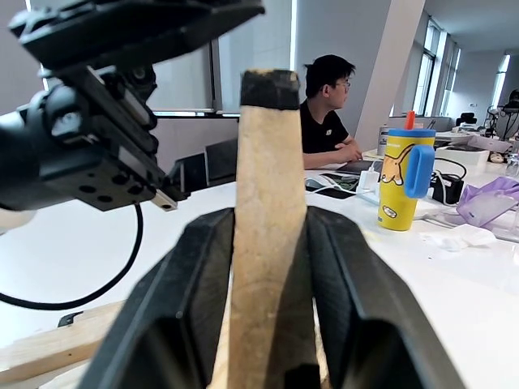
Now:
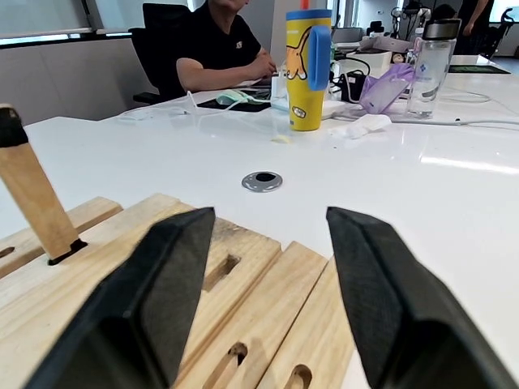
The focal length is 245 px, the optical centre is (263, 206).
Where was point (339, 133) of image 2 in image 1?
[433, 241]
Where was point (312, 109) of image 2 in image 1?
[404, 212]
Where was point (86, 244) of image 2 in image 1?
hidden
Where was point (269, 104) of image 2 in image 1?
[355, 194]
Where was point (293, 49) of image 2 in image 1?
[393, 159]
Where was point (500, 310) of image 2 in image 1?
out of view
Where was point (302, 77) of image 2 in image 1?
[398, 183]
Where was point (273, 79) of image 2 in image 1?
[363, 172]
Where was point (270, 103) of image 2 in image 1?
[357, 194]
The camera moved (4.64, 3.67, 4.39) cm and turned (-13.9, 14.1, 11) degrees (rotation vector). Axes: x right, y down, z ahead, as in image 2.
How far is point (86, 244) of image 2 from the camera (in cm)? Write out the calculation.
Match in image 1: hidden, so can't triangulate
Estimated depth ≈ 21.6 cm
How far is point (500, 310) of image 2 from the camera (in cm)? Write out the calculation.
Match in image 1: out of view, so can't triangulate
Estimated depth ≈ 17.1 cm
